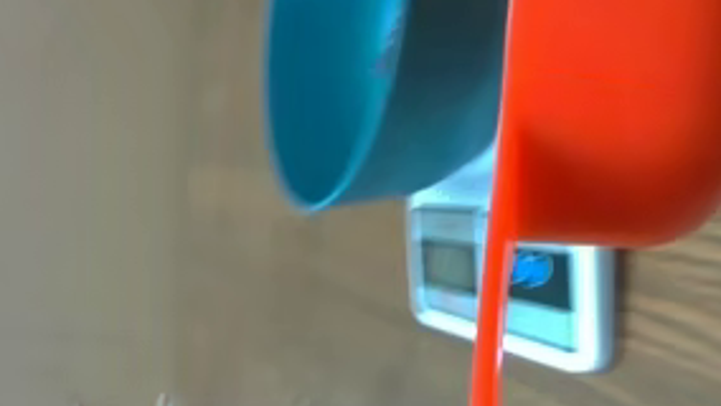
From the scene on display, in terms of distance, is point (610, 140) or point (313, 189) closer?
point (610, 140)

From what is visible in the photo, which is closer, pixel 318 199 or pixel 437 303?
pixel 318 199

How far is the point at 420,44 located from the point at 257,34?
0.596 metres

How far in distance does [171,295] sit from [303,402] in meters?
0.514

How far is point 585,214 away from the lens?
9.4 cm

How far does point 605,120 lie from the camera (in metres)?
0.089

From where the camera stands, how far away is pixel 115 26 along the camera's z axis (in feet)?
3.442

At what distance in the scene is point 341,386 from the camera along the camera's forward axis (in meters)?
0.575

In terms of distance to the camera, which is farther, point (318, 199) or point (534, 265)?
point (318, 199)

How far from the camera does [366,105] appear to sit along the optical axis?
0.421 meters

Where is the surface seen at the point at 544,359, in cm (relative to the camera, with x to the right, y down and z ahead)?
(7.7, 6.5, 33.7)

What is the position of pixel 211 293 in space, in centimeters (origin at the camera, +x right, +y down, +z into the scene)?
(-15.5, 9.7, 93.6)

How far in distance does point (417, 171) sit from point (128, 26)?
81.6cm

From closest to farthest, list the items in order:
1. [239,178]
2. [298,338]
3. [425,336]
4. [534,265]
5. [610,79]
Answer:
[610,79] → [534,265] → [425,336] → [298,338] → [239,178]

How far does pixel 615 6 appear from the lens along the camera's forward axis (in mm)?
89

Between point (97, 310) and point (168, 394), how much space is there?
13.9 cm

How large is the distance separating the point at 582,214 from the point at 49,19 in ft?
3.344

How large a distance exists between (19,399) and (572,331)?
902mm

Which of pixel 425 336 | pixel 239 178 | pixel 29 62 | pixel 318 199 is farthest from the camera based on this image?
pixel 29 62

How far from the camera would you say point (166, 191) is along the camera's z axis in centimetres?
110.1

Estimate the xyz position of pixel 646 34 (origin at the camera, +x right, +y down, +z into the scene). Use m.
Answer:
(0.032, -0.019, 0.088)

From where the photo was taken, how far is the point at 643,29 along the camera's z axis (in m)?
0.088

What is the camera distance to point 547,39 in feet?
0.294
